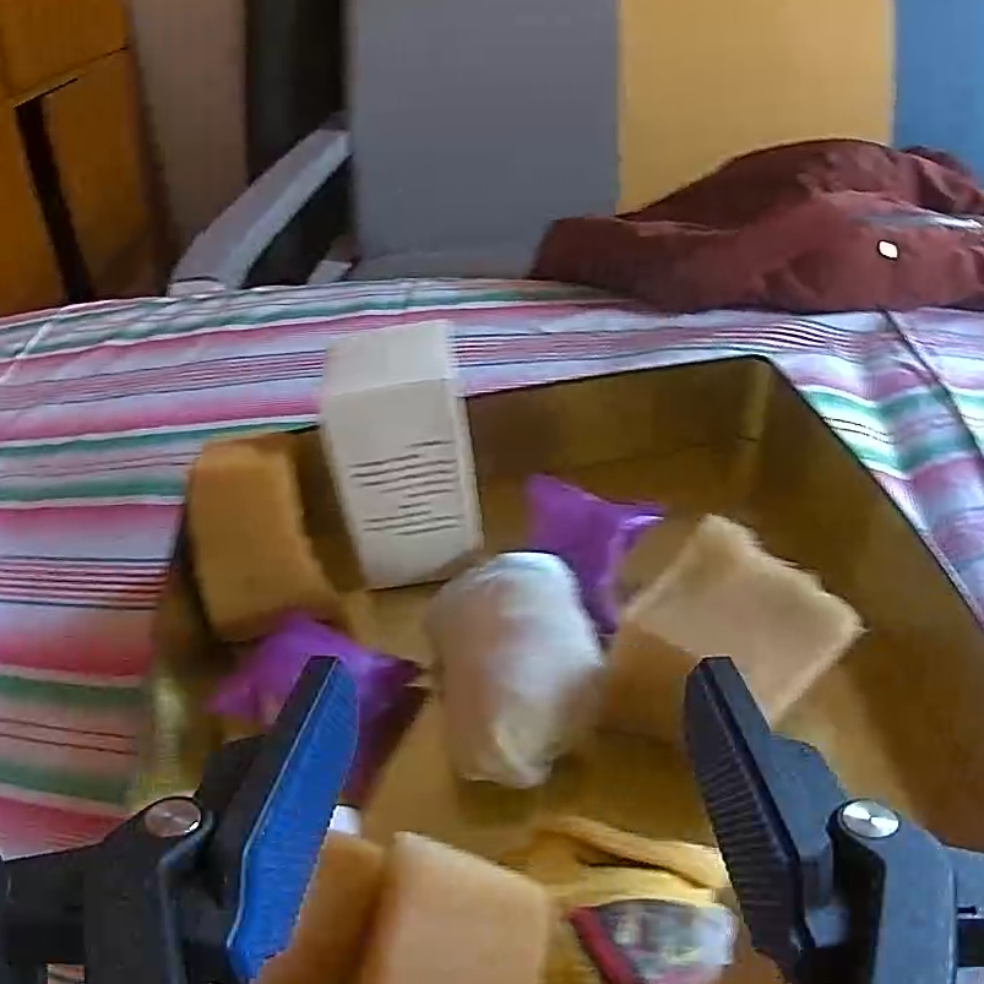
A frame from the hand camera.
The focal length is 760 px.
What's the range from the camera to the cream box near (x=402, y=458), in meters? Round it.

0.28

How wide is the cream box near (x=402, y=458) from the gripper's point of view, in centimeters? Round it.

5

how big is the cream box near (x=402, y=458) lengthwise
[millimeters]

104

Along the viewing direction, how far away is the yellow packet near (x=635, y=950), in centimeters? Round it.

15

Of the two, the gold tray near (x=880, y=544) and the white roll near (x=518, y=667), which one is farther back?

gold tray

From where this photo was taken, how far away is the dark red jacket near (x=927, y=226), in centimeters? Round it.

46

